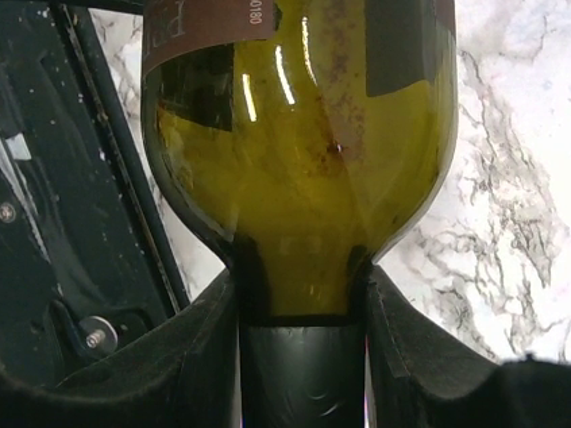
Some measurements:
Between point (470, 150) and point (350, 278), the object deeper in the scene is point (470, 150).
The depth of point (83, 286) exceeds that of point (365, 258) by 24 centimetres.
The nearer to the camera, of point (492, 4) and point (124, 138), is point (492, 4).
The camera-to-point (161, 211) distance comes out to 33 centimetres.
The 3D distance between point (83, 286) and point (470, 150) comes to 25 centimetres.
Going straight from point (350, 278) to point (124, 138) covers 25 centimetres.
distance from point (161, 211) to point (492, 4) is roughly 22 centimetres
